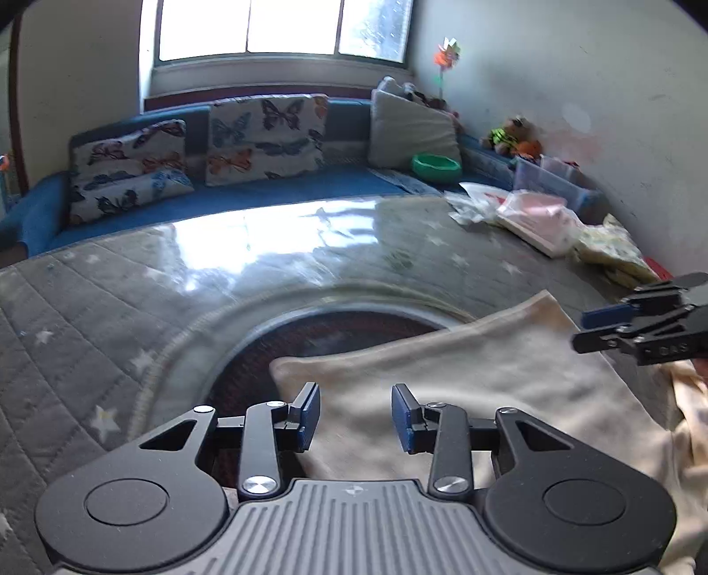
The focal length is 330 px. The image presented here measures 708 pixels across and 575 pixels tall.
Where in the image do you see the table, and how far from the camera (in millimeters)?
(110, 301), 255 millimeters

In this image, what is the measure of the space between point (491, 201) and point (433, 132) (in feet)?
5.076

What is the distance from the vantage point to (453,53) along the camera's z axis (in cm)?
161.9

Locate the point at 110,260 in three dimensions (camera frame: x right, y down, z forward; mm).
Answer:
(-288, -59, 304)

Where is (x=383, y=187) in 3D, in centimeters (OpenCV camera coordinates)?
(12.8, -58.2, 147.3)

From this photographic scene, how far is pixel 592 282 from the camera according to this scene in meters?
0.390

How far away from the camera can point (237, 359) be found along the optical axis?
231mm

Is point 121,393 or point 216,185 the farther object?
point 216,185

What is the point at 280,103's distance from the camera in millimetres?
1375

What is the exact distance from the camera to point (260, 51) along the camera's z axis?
5.915 feet

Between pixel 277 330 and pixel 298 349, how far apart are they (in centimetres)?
2.6

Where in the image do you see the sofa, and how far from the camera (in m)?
[275,189], 1.348 m

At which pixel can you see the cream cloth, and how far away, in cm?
(465, 376), 23.9 cm

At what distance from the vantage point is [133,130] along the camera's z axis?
1.155m

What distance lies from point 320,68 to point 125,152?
5.197 ft

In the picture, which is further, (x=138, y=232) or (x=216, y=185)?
(x=216, y=185)

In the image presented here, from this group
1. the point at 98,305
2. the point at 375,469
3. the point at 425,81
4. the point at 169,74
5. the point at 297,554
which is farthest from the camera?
the point at 425,81

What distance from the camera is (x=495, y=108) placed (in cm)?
172.9

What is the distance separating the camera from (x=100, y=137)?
1077 mm

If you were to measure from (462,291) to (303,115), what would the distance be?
1.541 metres
